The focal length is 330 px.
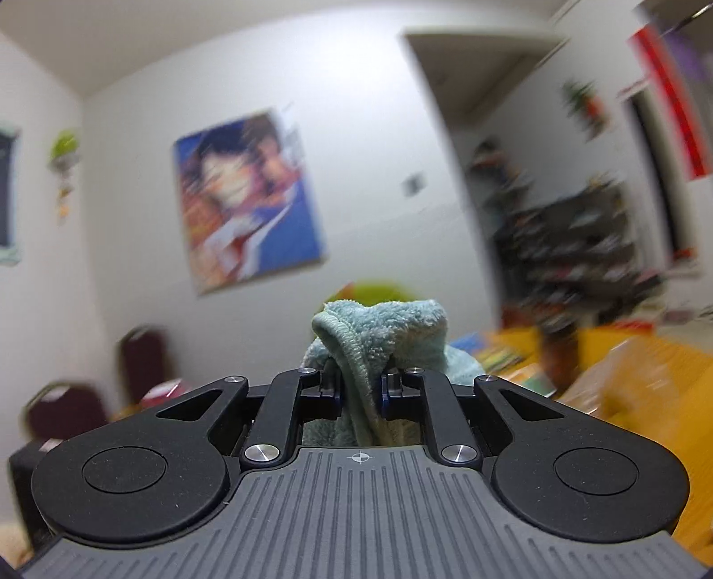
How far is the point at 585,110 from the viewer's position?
6.698 feet

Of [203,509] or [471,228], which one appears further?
[471,228]

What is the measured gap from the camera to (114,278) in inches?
59.87

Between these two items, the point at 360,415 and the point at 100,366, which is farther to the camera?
the point at 100,366

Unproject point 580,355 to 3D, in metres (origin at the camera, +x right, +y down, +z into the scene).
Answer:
(0.295, 0.089, 0.365)

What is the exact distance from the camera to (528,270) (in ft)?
11.01

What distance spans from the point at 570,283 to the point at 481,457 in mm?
3367

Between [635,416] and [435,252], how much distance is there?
1634 millimetres

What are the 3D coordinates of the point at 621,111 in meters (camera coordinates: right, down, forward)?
(2.036, -1.365, 1.680)

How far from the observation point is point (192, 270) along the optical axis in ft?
5.19

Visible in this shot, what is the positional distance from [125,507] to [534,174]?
372.3 cm

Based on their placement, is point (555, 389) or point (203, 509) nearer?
point (203, 509)

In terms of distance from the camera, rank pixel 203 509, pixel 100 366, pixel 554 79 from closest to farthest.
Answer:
pixel 203 509
pixel 100 366
pixel 554 79

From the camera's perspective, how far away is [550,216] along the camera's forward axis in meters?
2.83

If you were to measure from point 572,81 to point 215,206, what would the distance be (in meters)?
2.96

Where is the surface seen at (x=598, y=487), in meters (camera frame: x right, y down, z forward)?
(0.044, 0.037, 0.041)

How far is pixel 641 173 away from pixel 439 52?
1.99 meters

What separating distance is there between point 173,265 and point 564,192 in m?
3.24

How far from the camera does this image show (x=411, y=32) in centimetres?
173.9

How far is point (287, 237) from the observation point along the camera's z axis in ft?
5.39

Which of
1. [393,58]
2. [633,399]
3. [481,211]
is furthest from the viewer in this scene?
[481,211]

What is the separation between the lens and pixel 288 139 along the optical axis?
5.368ft

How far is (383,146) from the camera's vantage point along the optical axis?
171.5cm
